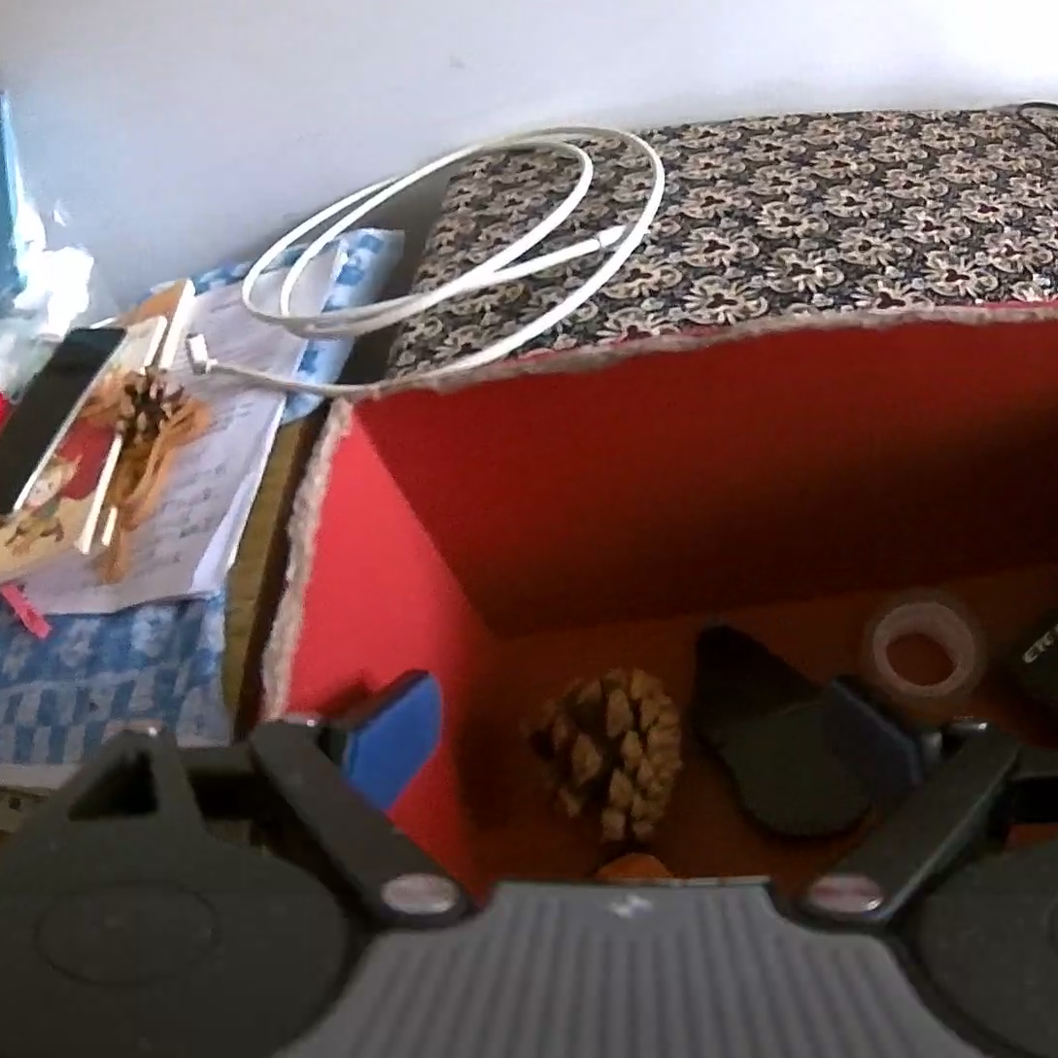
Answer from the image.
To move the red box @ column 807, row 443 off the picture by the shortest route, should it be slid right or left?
right

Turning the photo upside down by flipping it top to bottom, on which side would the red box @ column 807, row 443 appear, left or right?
right

